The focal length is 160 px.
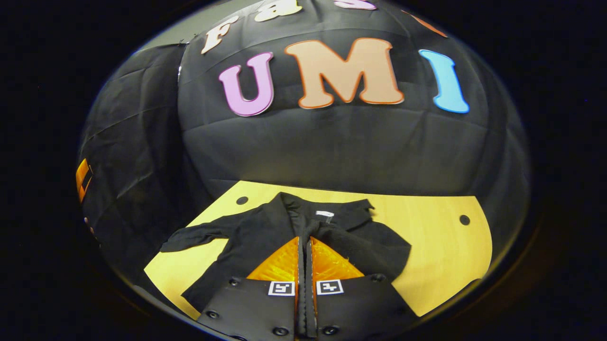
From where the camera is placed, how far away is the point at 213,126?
2.128 feet

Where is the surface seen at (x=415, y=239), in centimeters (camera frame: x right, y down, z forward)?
(31.2, 16.8, 31.6)

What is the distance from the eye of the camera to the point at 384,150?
48.4 cm

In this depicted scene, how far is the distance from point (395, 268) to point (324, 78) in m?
0.64

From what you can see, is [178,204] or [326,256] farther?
[178,204]

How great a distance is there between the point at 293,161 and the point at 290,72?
405 millimetres

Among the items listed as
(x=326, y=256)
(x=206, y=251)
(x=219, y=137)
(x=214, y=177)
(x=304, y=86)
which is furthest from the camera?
(x=214, y=177)

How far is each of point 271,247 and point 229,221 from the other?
205 millimetres

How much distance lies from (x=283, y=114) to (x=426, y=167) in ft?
1.93

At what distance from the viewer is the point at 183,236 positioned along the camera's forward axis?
401 mm

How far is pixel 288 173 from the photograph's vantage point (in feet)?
2.21

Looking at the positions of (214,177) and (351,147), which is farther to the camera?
(214,177)

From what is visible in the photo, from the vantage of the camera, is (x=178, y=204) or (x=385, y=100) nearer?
(x=385, y=100)

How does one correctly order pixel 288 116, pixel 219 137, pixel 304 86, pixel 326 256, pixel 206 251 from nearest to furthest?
pixel 326 256 → pixel 206 251 → pixel 304 86 → pixel 288 116 → pixel 219 137

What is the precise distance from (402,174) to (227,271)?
2.163 ft

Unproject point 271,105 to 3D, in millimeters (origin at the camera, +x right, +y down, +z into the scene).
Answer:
(-111, -343, 519)

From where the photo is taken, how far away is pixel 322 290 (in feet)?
0.21

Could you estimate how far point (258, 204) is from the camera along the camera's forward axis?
1.889 ft

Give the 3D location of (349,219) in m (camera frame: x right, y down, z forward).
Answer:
(0.136, 0.108, 0.411)

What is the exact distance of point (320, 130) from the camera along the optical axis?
20.71 inches

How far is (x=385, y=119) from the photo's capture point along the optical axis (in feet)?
1.39

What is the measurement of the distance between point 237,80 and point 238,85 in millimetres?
33

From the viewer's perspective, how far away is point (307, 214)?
0.49m
